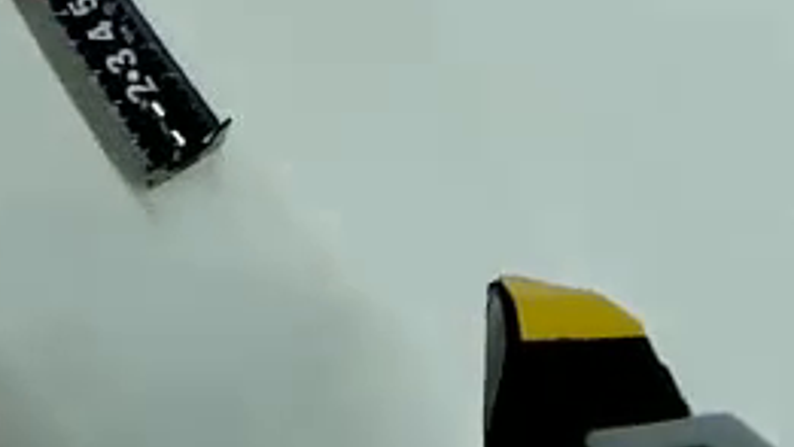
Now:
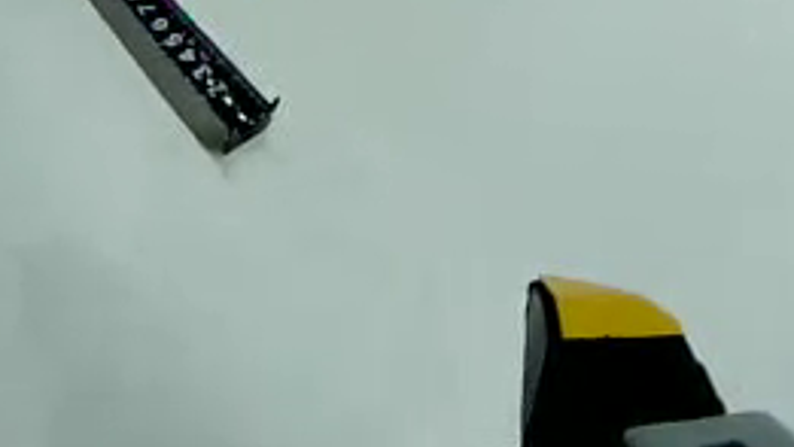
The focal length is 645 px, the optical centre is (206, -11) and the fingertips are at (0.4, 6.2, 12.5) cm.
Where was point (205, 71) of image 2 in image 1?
[126, 58]
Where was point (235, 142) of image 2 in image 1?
[167, 169]
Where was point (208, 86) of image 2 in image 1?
[129, 84]
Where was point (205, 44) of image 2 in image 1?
[129, 14]
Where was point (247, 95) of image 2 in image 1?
[188, 105]
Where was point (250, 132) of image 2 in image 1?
[190, 157]
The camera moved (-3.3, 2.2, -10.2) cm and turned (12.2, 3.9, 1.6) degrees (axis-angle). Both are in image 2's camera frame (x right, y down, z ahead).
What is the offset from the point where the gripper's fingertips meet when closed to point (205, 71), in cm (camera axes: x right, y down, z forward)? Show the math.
In image 1: (126, 58)
Lens distortion: small
Without the rotation = (126, 58) rotated by (-12.2, -3.9, -1.6) degrees = (80, 207)
Disparity in y = 207 - 71 = 136 px
Pixels from centre = 207 - (-11) = 218 px
Depth = (focal length × move down - pixels from centre × move ahead) / disparity = (645 × 2.2 - 218 × (-10.2)) / 136 = (1419 - (-2223.6)) / 136 = 3642.6 / 136 = 26.8 cm
Right of the camera = (x - centre x) × depth / focal length = (205 - 206) × 26.8 / 645 = 0.0 cm
Down from the camera = (y - centre y) × depth / focal length = (71 - (-11)) × 26.8 / 645 = 3.4 cm
From the fingertips = (right, down, depth) - fingertips = (0.0, 3.4, 26.8) - (0.4, 6.2, 12.5) = (-0.4, -2.8, 14.3) cm
Is that point where the fingertips would close? no
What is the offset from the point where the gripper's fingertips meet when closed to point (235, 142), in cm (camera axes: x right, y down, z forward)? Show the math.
In image 1: (167, 169)
Lens distortion: small
Without the rotation = (167, 169) rotated by (-12.2, -3.9, -1.6) degrees = (125, 333)
Disparity in y = 333 - 142 = 191 px
Pixels from centre = 333 - (-11) = 344 px
Depth = (focal length × move down - pixels from centre × move ahead) / disparity = (645 × 2.2 - 344 × (-10.2)) / 191 = (1419 - (-3508.8)) / 191 = 4927.8 / 191 = 25.8 cm
Right of the camera ≈ 1.2 cm
Down from the camera ≈ 6.3 cm
From the fingertips = (right, down, depth) - fingertips = (1.2, 6.3, 25.8) - (0.4, 6.2, 12.5) = (0.8, 0.1, 13.3) cm
Is that point where the fingertips would close? no
